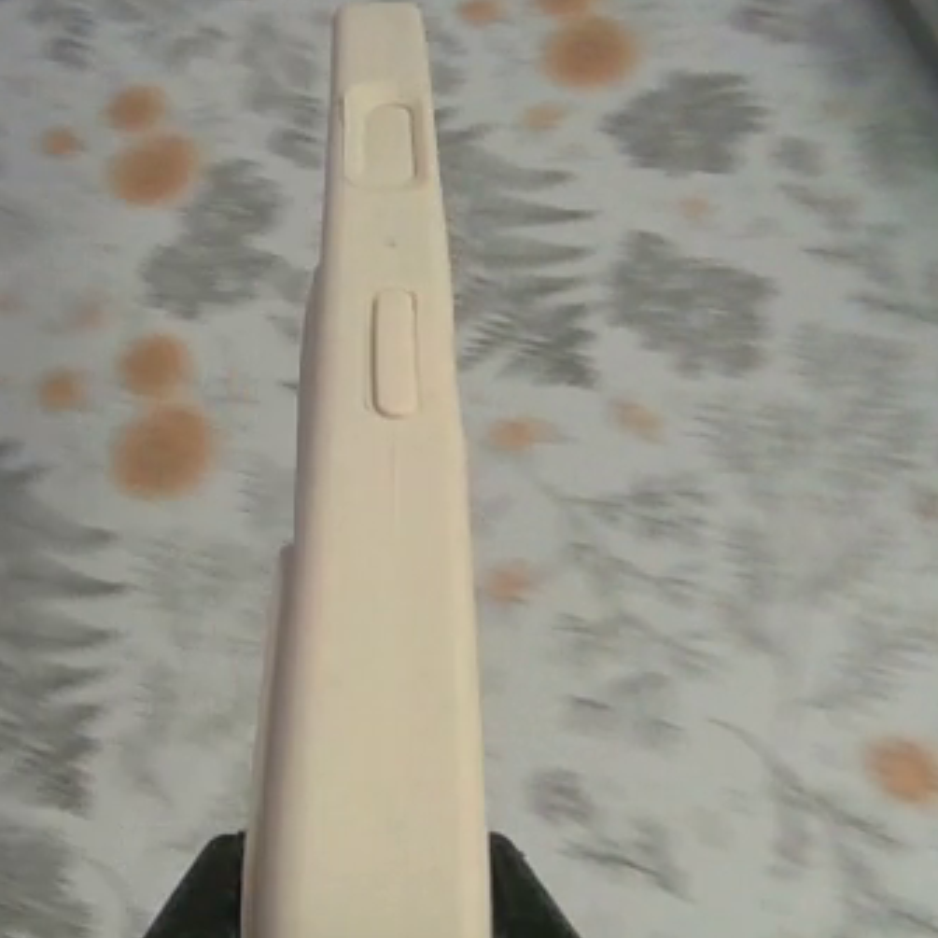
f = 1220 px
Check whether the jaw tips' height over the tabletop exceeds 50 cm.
nope
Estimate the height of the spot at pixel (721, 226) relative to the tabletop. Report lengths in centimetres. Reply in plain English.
It's 0.0 cm up.
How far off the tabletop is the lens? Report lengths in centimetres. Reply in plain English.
The camera is at 38.2 cm.
